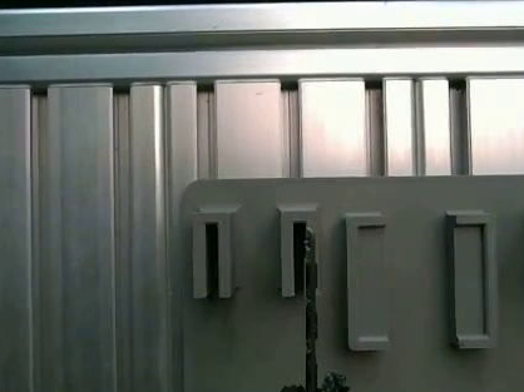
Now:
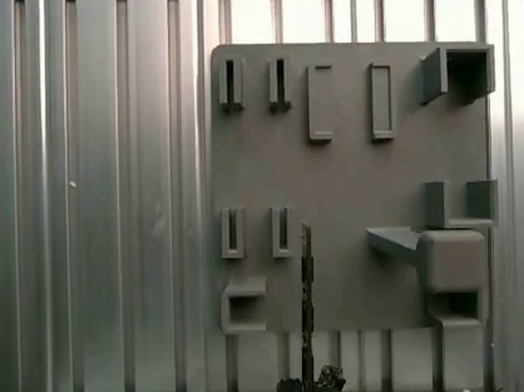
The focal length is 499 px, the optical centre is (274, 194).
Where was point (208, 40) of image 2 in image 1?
[179, 168]
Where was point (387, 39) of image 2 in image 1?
[476, 168]
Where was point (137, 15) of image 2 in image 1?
[63, 124]
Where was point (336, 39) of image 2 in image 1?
[391, 167]
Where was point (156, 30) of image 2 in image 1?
[94, 151]
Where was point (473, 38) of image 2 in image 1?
out of view
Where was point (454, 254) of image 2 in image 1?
out of view
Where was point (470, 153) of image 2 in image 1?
out of view
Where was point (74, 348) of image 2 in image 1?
out of view
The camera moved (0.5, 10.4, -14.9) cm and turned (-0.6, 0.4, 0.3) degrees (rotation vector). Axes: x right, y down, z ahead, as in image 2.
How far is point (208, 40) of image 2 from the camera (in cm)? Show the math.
Same point in image 1: (179, 168)
Lens distortion: small
Without the rotation = (179, 168) rotated by (0.6, -0.4, -0.3) degrees = (175, 163)
Shift in y = 163 - 40 = 123 px
Pixels from centre = 163 - 194 = -31 px
Depth = (focal length * move down - pixels from centre * move ahead) / shift = (499 * 10.4 - (-31) * (-14.9)) / 123 = (5189.6 - 461.9) / 123 = 4727.7 / 123 = 38.4 cm
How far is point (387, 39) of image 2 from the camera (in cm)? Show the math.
Same point in image 1: (476, 168)
Lens distortion: small
Without the rotation = (476, 168) rotated by (0.6, -0.4, -0.3) degrees = (472, 162)
Shift in y = 162 - 39 = 123 px
Pixels from centre = 162 - 194 = -32 px
Depth = (focal length * move down - pixels from centre * move ahead) / shift = (499 * 10.4 - (-32) * (-14.9)) / 123 = (5189.6 - 476.8) / 123 = 4712.8 / 123 = 38.3 cm
